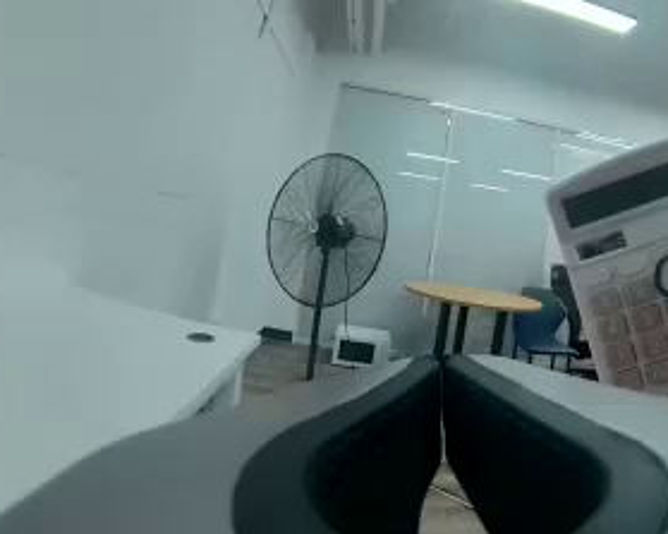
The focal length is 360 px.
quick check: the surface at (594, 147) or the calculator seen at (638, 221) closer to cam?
the calculator seen at (638, 221)

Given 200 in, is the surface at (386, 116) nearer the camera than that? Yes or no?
yes

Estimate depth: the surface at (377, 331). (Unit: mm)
roughly 2803 mm

